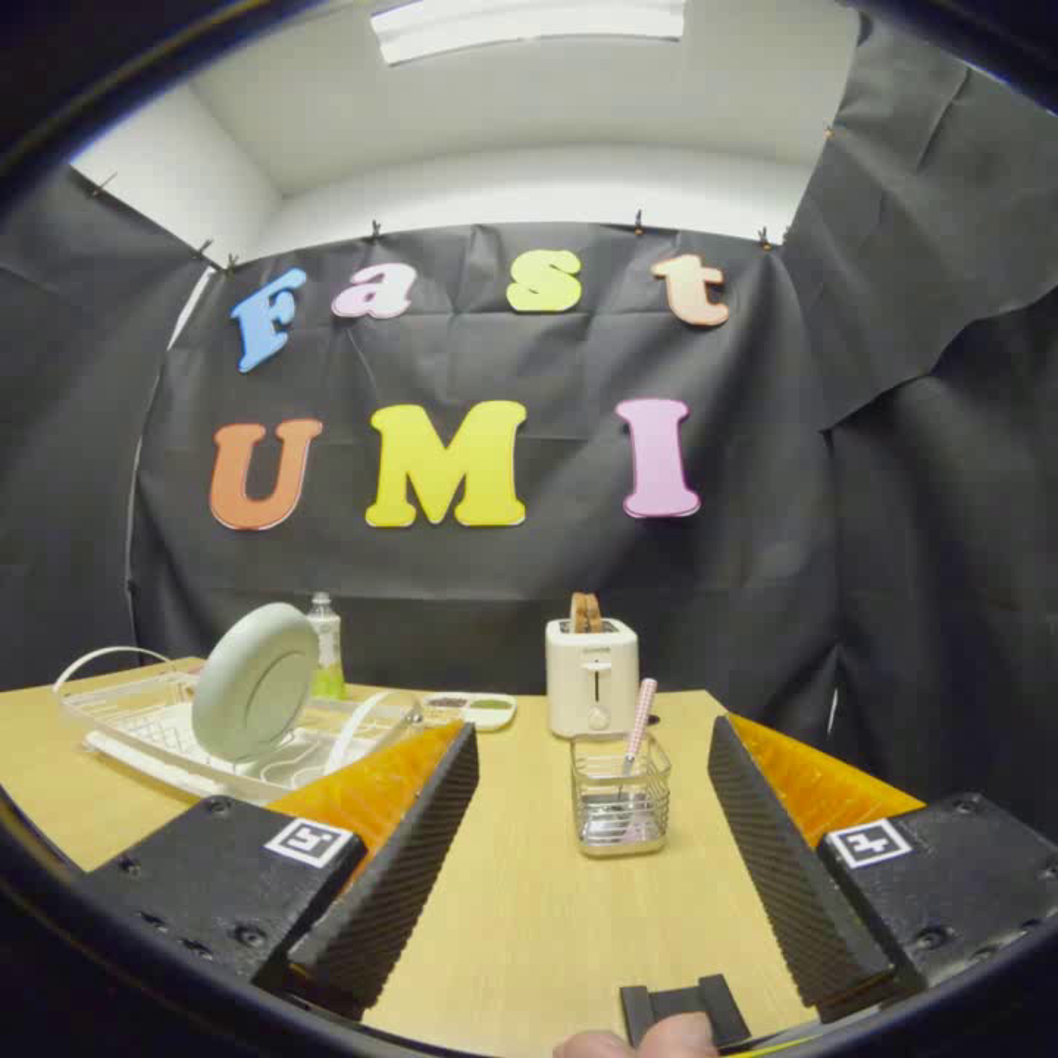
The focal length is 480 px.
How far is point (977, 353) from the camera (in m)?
0.51
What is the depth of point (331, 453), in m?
0.93
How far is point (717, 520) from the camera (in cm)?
101.4
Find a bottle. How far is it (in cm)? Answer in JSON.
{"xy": [329, 673], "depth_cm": 64.7}
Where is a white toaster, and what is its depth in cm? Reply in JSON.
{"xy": [591, 656], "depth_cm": 58.7}
